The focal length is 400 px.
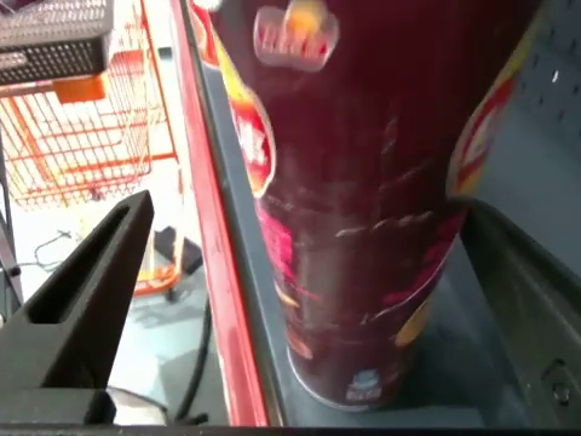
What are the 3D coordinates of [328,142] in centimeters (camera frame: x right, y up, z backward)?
(0.8, 1.6, -8.4)

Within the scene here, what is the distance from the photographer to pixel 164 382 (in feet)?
3.546

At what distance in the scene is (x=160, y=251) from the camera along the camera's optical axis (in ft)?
4.194

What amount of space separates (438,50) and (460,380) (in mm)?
196

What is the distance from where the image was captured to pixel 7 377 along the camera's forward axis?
6.5 centimetres

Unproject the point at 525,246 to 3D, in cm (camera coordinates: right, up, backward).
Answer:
(5.7, -0.7, -9.7)

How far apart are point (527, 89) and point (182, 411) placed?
103.5cm

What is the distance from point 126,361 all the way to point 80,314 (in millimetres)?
1202

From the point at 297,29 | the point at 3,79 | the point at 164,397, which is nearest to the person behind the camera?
the point at 297,29

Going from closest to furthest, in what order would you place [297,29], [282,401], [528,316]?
[297,29], [528,316], [282,401]

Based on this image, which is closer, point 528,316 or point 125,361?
point 528,316

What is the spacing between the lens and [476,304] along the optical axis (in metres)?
0.242

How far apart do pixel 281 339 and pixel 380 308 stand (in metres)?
0.107

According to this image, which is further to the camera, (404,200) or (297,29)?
(404,200)

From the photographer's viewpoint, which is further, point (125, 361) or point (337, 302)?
point (125, 361)

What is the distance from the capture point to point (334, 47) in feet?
0.227

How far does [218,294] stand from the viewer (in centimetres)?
26.1

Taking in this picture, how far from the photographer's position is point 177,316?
3.920 feet

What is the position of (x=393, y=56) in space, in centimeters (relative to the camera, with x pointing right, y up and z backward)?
(1.8, 2.8, -6.9)

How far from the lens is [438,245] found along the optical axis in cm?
11.4

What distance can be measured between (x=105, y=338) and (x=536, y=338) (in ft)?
0.313

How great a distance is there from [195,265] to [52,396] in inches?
48.39

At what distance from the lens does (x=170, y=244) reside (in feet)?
4.242
